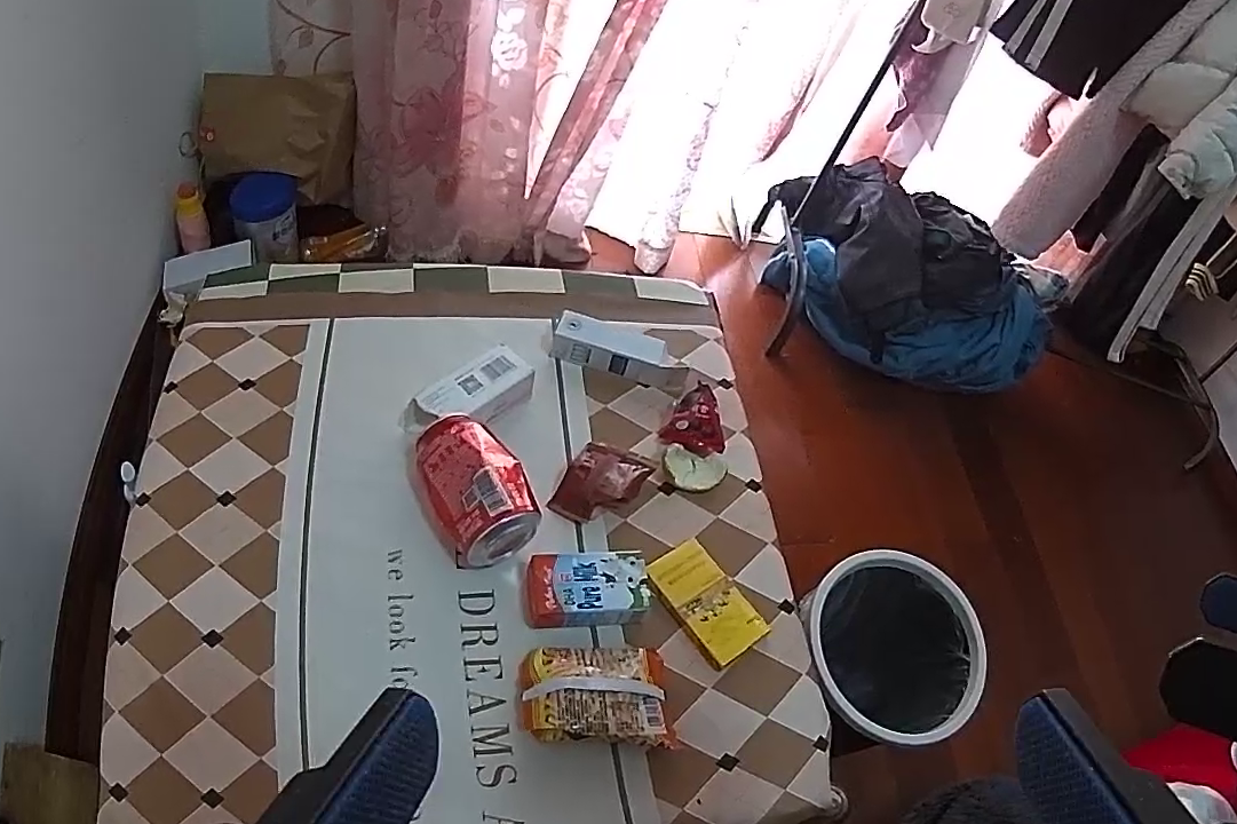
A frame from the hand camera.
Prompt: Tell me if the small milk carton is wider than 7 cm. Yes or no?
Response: no

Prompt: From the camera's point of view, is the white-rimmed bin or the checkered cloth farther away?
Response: white-rimmed bin

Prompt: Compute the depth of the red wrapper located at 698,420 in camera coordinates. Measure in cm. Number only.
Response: 61.6

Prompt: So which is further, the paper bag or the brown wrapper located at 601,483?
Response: paper bag

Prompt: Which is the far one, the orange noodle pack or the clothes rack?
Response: clothes rack

